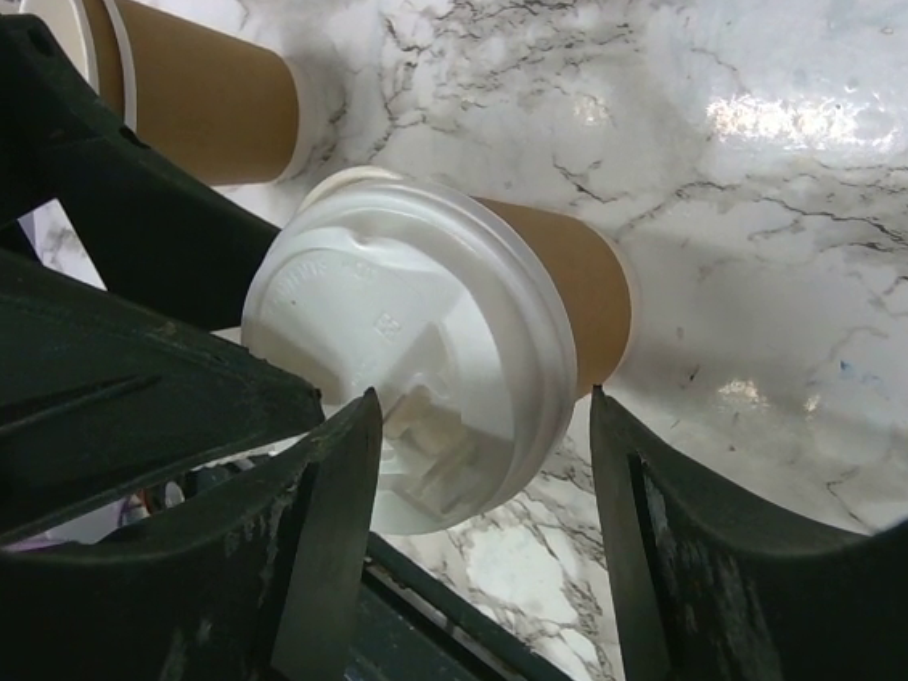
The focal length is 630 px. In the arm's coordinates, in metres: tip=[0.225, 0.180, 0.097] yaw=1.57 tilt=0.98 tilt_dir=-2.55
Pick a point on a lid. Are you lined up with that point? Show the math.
Lid: pixel (397, 288)
Where the gripper would land if lowered straight down: (484, 408)
Offset right in the image ≈ -0.008 m
Offset up in the image ≈ 0.029 m
Image right, in the arm's axes = (cos(yaw), sin(yaw)) = (cos(1.57), sin(1.57)) = (0.001, 1.000)
Image up, in the arm's axes = (-sin(yaw), cos(yaw)) = (-1.000, 0.001)
Move = offset right × image right + offset up × image up = -0.008 × (0.001, 1.000) + 0.029 × (-1.000, 0.001) = (-0.029, -0.008) m
Target = tip + move = (0.225, 0.180) + (-0.029, -0.008) = (0.196, 0.172) m
Distance to move = √((-0.029)² + (-0.008)²) = 0.030 m
Lined up (within 0.02 m)? 0.030 ≥ 0.02, so no
